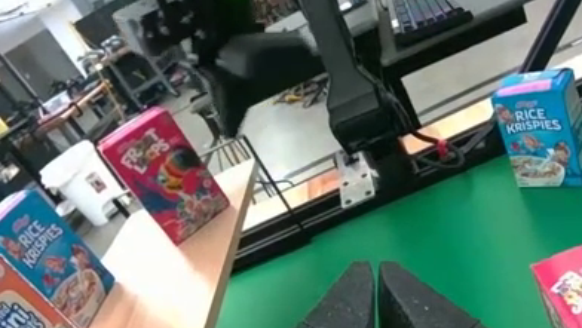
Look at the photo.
Is distance camera to the spot at pixel <198, 282> smaller than 18 cm?
nope
Estimate depth: the spot at pixel <92, 91>. [centimetres]
456.0 cm
Say the depth of the spot at pixel <518, 48>. [centimetres]
291.8 cm
Work out which of the spot at pixel <535, 106> and the spot at pixel <460, 322> is closer to the camera.
the spot at pixel <460, 322>
Length of the straight line joining the spot at pixel <233, 137> and the spot at pixel <460, 322> in centimetres?
40.0 cm
What is the true 3D distance from the spot at pixel <92, 91> to the spot at pixel <198, 282> in centimetres?
454.5 cm
Checking: how far is the spot at pixel <518, 48> from the spot at pixel <535, 106> in centimetres?
279.3 cm
